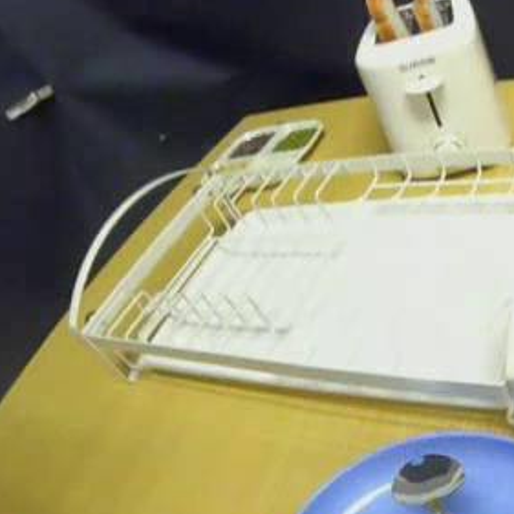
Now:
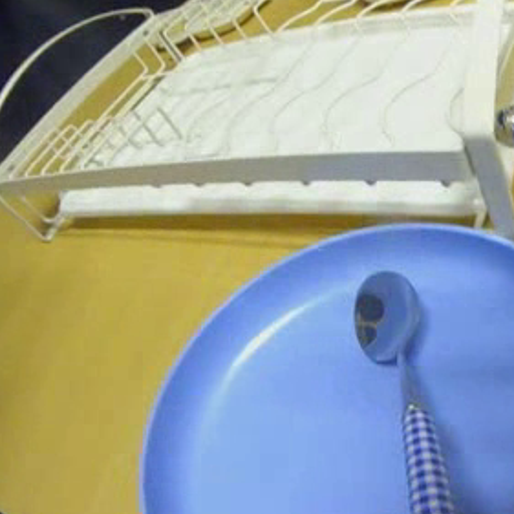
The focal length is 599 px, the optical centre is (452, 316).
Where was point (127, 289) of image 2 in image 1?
[219, 436]
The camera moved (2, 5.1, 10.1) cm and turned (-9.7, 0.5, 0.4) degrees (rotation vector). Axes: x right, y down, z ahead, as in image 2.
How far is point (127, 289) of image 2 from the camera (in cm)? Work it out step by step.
Match in image 1: (219, 436)
Lens distortion: too large to triangulate
Depth by eye ~ 32.6 cm
